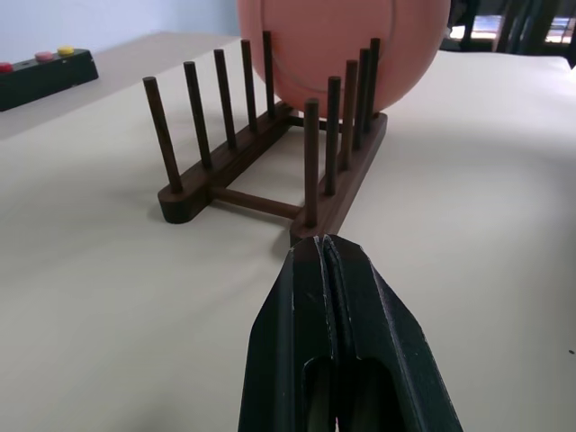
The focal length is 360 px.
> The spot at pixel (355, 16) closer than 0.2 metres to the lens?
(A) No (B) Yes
A
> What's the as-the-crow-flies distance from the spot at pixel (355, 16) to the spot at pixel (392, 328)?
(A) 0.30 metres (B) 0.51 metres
A
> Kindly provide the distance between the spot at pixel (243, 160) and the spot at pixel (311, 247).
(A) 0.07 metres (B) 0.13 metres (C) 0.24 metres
C
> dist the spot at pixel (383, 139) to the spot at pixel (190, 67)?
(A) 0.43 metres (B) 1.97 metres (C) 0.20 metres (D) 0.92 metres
C
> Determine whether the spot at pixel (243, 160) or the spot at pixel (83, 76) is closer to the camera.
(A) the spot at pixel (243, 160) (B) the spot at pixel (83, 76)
A
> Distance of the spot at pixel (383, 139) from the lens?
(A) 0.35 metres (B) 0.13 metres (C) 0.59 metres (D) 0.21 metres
A
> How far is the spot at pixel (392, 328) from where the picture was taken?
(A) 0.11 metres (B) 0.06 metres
B
